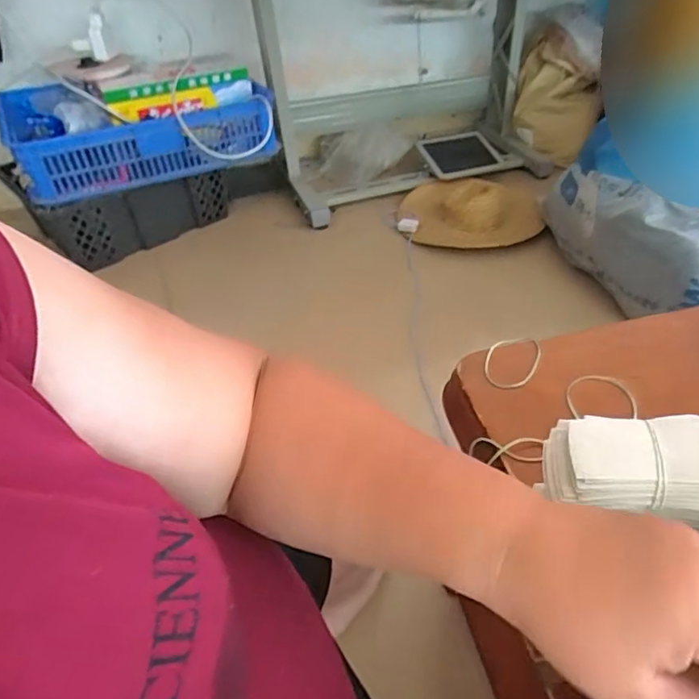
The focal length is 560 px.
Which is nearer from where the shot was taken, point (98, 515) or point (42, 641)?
point (42, 641)

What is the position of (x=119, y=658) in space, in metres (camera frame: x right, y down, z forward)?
(-0.076, 0.105, 0.209)

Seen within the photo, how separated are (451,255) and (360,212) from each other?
0.318 m

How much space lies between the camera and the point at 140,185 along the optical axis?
1.368 m

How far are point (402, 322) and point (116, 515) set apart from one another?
4.307 feet

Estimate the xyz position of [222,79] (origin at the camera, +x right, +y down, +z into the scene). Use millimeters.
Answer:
(-302, -668, 1379)

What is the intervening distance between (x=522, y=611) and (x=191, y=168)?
1.333 meters

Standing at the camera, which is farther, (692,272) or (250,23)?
(250,23)

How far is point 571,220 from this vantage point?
4.027 feet

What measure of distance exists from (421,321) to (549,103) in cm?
87.5

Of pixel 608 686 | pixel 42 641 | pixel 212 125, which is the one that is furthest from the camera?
pixel 212 125

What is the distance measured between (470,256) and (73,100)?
1025mm

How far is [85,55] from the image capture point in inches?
53.78

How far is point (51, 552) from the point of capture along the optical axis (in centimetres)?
20.1

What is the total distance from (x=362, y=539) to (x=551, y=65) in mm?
1750

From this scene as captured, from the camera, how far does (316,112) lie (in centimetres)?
166.9

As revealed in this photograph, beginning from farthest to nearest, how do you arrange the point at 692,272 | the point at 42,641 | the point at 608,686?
the point at 692,272 → the point at 608,686 → the point at 42,641

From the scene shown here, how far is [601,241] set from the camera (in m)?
1.151

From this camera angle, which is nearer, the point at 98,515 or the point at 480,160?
the point at 98,515

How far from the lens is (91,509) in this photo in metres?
0.218

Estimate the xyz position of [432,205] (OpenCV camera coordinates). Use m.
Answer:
(0.244, -0.413, 1.546)

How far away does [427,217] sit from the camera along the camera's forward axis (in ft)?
5.044

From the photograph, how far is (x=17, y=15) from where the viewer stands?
1.333m
